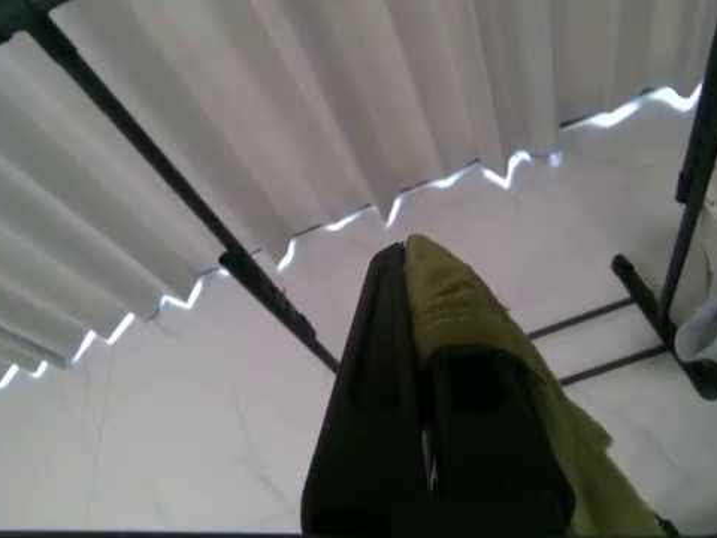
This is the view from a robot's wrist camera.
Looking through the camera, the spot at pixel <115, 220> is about 147 cm away.
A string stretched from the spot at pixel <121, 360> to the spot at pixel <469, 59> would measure 152 cm.
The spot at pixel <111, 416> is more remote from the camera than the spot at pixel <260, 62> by 38 cm.
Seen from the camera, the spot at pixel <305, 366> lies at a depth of 145 cm.
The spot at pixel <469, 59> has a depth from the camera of 129 cm.
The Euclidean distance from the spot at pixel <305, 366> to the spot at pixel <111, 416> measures 71 cm.
